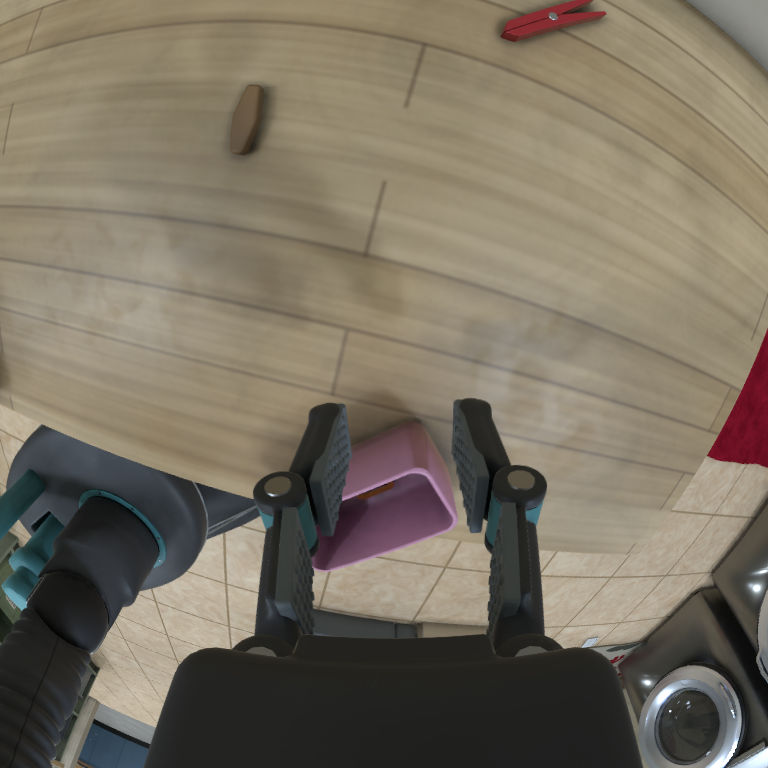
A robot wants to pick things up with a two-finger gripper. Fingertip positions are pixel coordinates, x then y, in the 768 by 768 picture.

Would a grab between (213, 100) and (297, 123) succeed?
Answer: Yes

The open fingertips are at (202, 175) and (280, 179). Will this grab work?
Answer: No

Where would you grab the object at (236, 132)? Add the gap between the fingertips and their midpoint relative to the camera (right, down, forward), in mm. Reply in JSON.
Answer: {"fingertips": [[220, 120], [281, 122]], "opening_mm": 36, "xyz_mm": [-71, -139, 164]}

